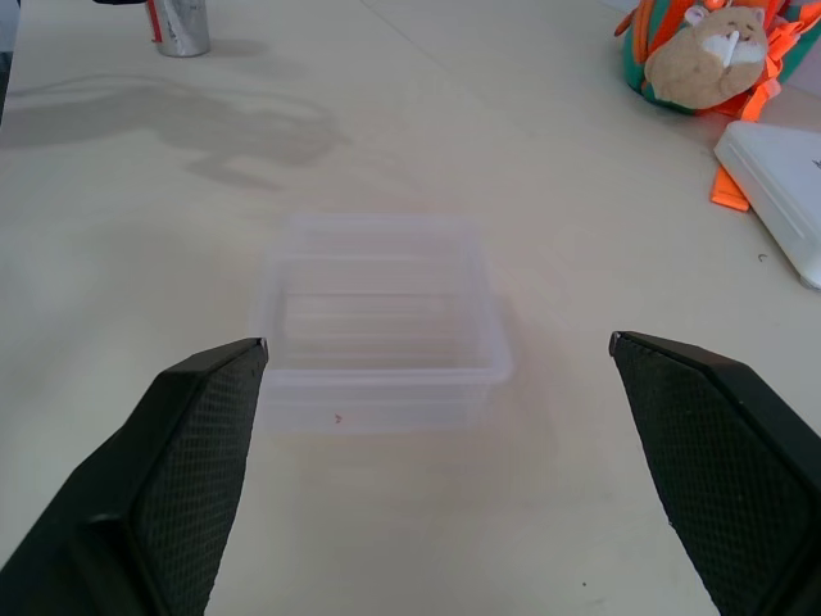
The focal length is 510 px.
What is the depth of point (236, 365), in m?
0.09
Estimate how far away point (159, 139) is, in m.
0.38
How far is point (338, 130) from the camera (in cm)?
41.0
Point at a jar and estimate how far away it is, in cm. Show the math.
Pixel: (181, 25)
Opposite edges: (152, 28), (208, 28)
Apparent span = 208 - 152 = 56 px
True span ≈ 4.9 cm
Distance from the camera = focal length × true span / apparent span = 510 × 4.9 / 56 = 44.6 cm
